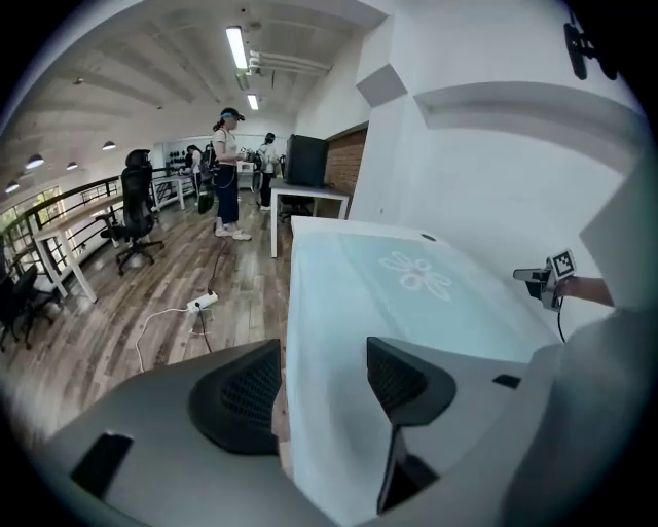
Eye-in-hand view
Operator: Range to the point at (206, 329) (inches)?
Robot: The camera is 32.5 in from the point at (206, 329).
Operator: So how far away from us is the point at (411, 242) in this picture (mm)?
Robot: About 433 mm.
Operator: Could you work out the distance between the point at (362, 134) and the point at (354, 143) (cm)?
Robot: That's roughly 18.4 cm.
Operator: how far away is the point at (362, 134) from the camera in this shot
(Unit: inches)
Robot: Approximately 51.5 in.
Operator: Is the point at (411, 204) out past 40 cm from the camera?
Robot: yep
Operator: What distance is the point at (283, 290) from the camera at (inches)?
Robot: It's about 50.8 in away.
